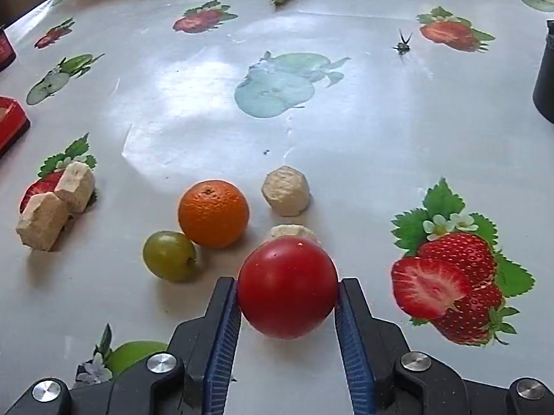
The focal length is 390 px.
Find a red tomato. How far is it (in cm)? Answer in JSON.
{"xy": [287, 285], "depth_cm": 10.5}
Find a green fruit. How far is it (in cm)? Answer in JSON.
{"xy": [171, 256], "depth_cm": 18.2}
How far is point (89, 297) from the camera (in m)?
0.19
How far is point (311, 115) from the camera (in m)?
0.27
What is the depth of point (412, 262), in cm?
18.4
